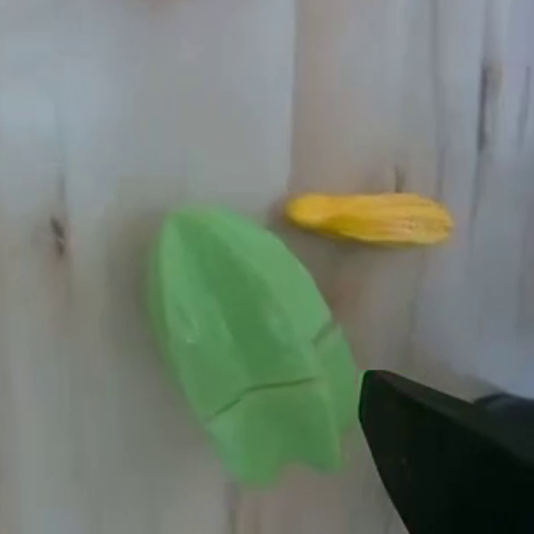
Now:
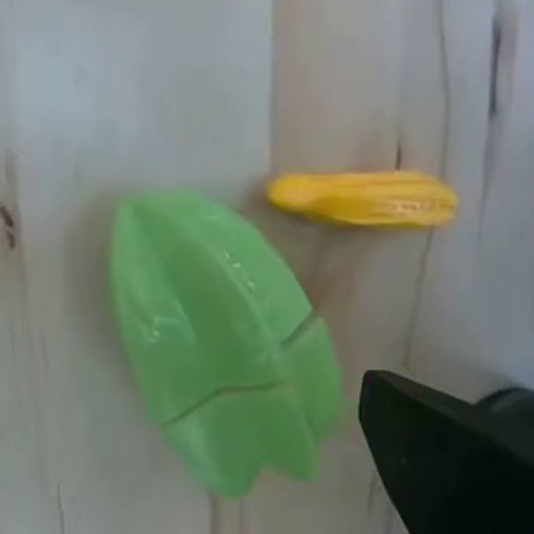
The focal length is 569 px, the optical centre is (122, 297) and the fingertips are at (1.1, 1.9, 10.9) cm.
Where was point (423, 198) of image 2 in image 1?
[422, 219]
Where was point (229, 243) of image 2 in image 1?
[262, 254]
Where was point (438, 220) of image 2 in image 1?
[435, 239]
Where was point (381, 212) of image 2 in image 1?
[386, 230]
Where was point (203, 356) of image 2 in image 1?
[238, 356]
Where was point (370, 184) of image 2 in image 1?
[378, 205]
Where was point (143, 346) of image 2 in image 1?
[183, 346]
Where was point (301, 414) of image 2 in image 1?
[328, 408]
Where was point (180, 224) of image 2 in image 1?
[221, 236]
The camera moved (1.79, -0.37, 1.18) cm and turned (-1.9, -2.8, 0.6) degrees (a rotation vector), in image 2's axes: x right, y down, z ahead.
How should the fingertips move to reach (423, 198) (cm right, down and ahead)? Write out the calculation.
In image 1: (422, 219)
Lens distortion: small
Without the rotation = (422, 219) rotated by (1.9, 2.8, -0.6) degrees = (459, 194)
Disparity in x = 459 - 423 = 36 px
Pixels from centre = 459 - 122 = 337 px
Depth = (focal length × move right - pixels from centre × move ahead) / disparity = (569 × 1.79 - 337 × 1.18) / 36 = (1018.51 - 397.66) / 36 = 620.85 / 36 = 17.2 cm
Right of the camera = (x - centre x) × depth / focal length = (423 - 122) × 17.2 / 569 = 9.1 cm
Down from the camera = (y - centre y) × depth / focal length = (198 - 297) × 17.2 / 569 = -3.0 cm
From the fingertips = (right, down, depth) - fingertips = (9.1, -3.0, 17.2) - (1.1, 1.9, 10.9) = (8.0, -4.9, 6.3) cm
Between the fingers? no
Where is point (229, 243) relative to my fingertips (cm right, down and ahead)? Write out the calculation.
In image 1: (262, 254)
Lens distortion: small
Without the rotation = (262, 254) rotated by (1.9, 2.8, -0.6) degrees = (292, 233)
Disparity in x = 292 - 229 = 63 px
Pixels from centre = 292 - 122 = 170 px
Depth = (focal length × move right - pixels from centre × move ahead) / disparity = (569 × 1.79 - 170 × 1.18) / 63 = (1018.51 - 200.6) / 63 = 817.91 / 63 = 13.0 cm
Right of the camera = (x - centre x) × depth / focal length = (229 - 122) × 13.0 / 569 = 2.4 cm
Down from the camera = (y - centre y) × depth / focal length = (243 - 297) × 13.0 / 569 = -1.2 cm
From the fingertips = (right, down, depth) - fingertips = (2.4, -1.2, 13.0) - (1.1, 1.9, 10.9) = (1.3, -3.1, 2.1) cm
Between the fingers? no
